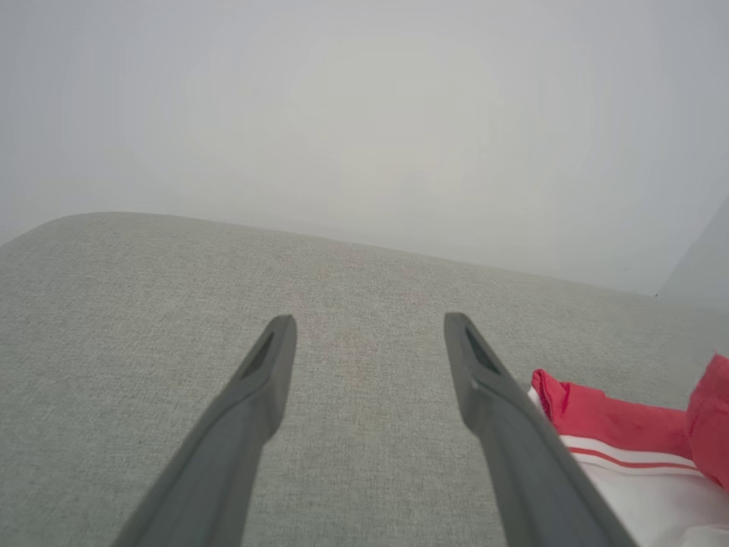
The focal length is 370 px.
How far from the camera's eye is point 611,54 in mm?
486

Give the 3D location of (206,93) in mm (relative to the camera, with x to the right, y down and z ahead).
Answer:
(-223, -254, 524)

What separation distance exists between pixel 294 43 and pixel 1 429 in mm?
496

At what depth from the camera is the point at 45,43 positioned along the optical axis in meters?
0.48

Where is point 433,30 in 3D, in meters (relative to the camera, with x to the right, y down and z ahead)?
(0.091, -0.317, 0.471)

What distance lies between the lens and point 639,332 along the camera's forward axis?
369mm

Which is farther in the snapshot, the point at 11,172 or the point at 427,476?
the point at 11,172

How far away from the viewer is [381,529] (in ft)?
0.62

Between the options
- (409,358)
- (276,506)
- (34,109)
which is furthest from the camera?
(34,109)

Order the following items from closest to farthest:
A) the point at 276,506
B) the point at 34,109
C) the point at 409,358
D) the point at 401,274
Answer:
the point at 276,506 → the point at 409,358 → the point at 401,274 → the point at 34,109

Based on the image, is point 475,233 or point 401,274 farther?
point 475,233

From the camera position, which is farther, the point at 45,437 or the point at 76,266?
the point at 76,266

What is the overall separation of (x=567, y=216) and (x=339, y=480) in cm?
59.5

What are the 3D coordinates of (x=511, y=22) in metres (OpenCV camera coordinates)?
(0.191, -0.327, 0.465)

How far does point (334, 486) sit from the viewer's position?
20.0 centimetres

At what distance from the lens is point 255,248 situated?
1.289ft

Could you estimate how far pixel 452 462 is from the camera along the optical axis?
0.722 ft

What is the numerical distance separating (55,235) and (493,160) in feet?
1.86

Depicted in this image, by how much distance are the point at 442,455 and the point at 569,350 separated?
0.17 metres

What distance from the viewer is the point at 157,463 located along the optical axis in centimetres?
19.6

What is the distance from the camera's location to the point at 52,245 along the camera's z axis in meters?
0.36

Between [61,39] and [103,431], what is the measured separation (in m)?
0.55

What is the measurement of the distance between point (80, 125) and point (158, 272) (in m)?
0.39
